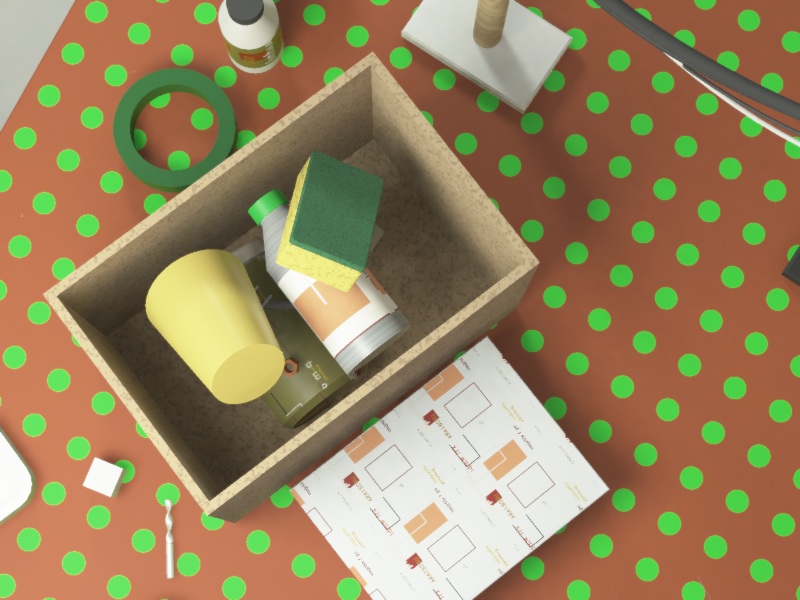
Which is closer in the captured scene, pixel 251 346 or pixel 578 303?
pixel 251 346

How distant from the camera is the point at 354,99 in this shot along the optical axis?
1.284 metres

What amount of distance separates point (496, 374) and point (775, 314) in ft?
0.847

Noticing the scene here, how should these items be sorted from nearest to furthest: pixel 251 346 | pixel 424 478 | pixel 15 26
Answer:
pixel 251 346 < pixel 424 478 < pixel 15 26

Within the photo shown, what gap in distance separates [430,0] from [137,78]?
0.265 metres

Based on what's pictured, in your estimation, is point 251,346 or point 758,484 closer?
point 251,346

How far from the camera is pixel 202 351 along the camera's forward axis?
1200mm

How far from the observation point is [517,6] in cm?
145.1

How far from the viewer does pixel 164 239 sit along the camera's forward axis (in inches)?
49.82

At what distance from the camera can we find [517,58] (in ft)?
4.735

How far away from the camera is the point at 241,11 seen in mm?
1344

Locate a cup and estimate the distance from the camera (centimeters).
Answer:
(217, 324), 120.1 centimeters

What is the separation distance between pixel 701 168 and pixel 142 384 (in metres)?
0.516

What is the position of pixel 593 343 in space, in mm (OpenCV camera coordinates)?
(165, 37, 1420)

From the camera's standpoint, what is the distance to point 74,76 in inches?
57.20

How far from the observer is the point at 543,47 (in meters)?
1.445

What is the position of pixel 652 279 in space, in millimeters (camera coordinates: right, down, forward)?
(217, -18, 1429)

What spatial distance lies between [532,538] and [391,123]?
1.150 ft
